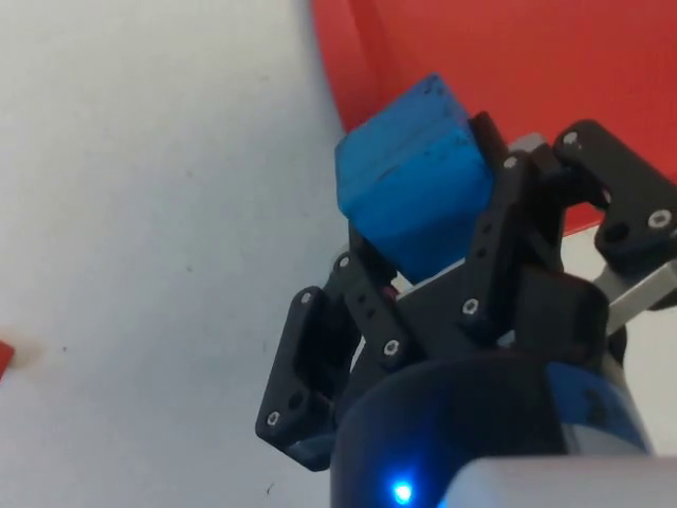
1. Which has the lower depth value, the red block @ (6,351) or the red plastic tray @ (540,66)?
the red plastic tray
